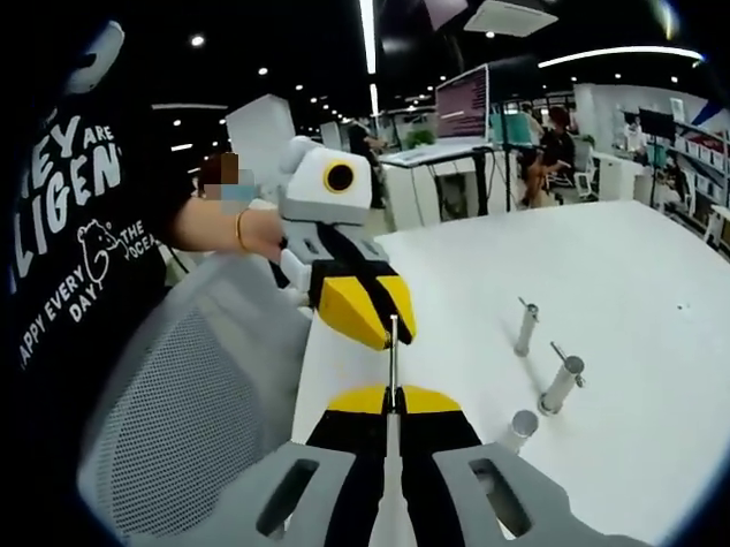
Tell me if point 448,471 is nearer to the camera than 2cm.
No

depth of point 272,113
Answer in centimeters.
Around 304.5cm.

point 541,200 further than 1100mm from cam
Yes

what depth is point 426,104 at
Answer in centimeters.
The depth is 415.2cm.

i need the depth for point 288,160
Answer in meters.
It's 0.191m away.

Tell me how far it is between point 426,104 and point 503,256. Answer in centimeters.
Roughly 529.2cm in a straight line.

